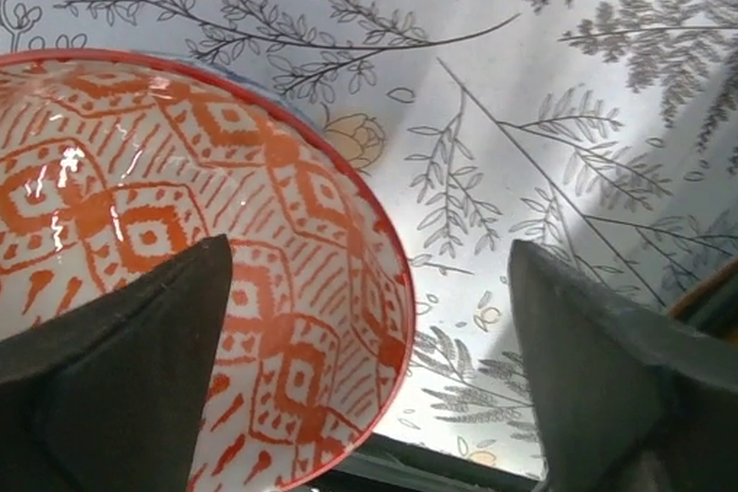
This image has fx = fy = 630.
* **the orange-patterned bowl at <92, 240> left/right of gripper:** left
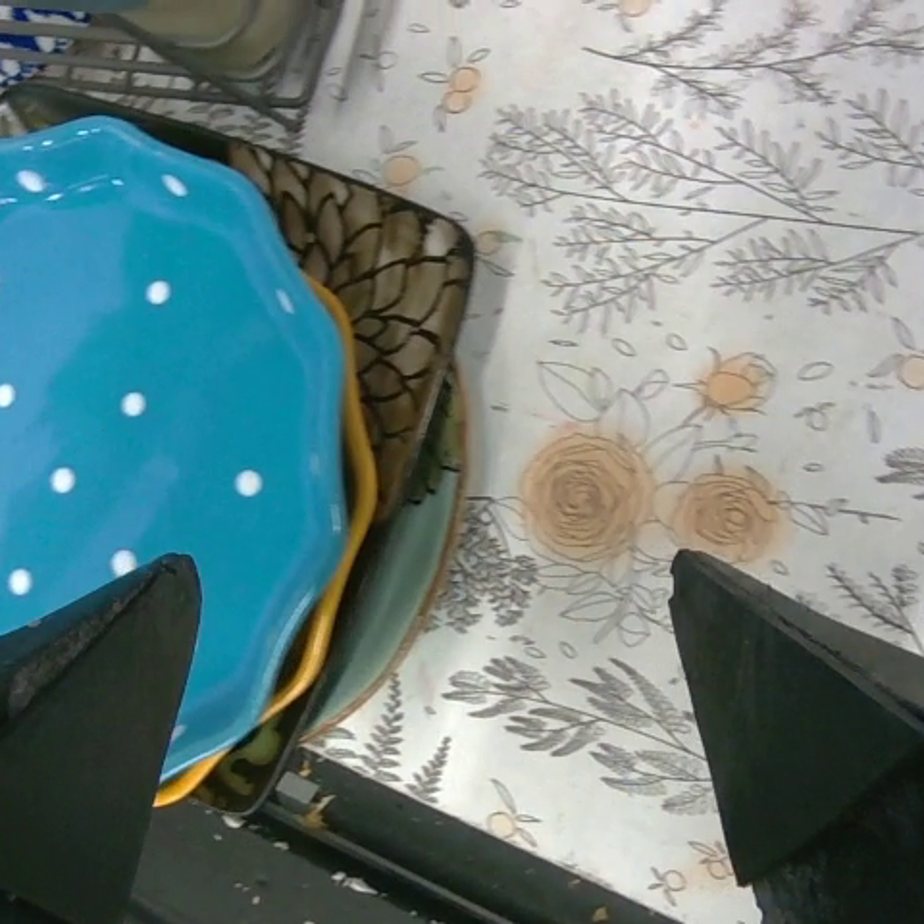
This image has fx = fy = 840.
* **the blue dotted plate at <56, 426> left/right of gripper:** left
